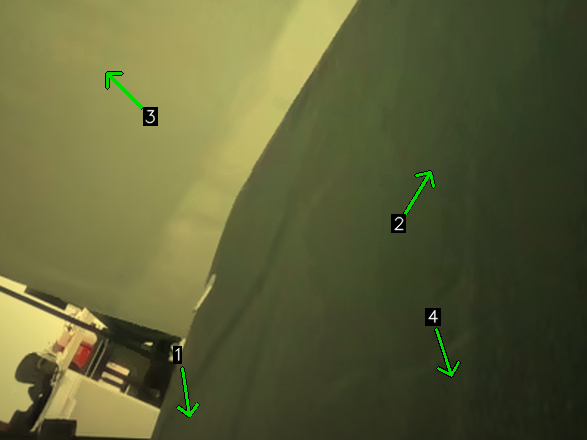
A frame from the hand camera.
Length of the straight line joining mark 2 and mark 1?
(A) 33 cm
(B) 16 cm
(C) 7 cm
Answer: A
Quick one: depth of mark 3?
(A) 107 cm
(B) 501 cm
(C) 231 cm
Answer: A
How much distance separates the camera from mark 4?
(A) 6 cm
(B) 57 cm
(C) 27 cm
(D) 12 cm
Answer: C
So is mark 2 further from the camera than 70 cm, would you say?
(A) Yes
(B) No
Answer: B
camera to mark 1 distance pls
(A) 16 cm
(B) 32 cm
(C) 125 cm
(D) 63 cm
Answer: D
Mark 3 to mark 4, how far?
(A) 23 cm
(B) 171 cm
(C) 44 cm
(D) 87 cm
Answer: D
